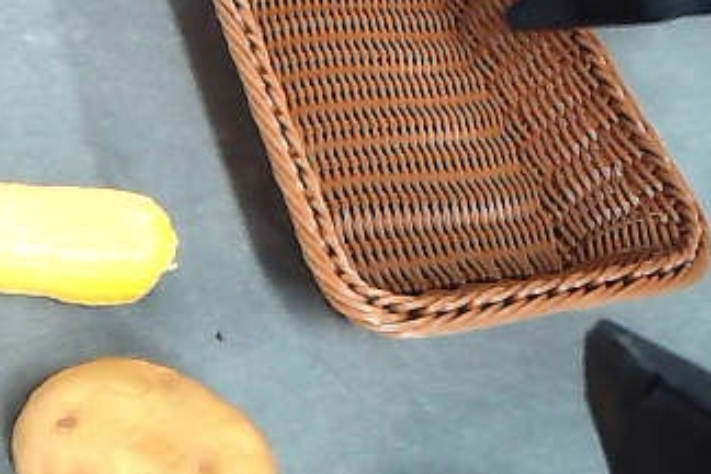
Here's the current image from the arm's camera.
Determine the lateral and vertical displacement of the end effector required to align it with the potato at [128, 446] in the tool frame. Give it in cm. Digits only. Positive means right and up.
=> (-4.0, -12.8)
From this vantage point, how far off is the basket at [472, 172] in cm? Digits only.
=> 50.5
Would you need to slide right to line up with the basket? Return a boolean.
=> true
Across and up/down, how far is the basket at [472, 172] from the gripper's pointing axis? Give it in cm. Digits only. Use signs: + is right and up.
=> (11.1, -11.2)
